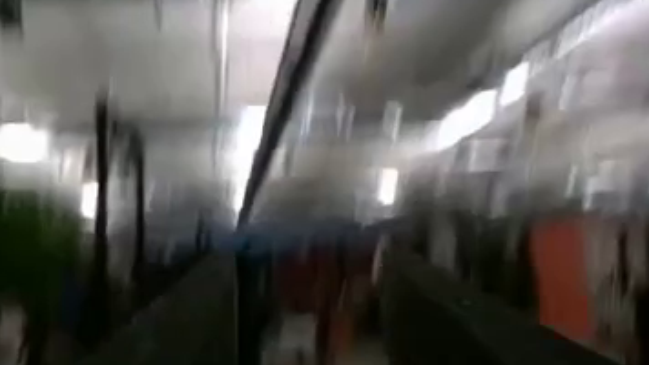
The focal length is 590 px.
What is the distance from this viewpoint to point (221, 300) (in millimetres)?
84

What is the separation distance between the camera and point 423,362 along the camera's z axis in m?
0.088

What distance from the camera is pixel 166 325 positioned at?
0.241 ft

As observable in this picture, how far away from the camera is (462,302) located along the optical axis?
0.087 metres

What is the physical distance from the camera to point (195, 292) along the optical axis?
85 millimetres
